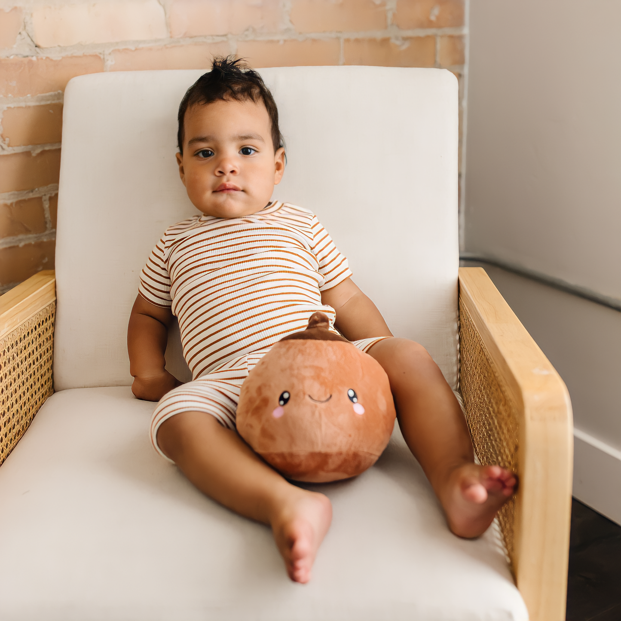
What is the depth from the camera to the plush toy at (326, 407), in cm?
61.7
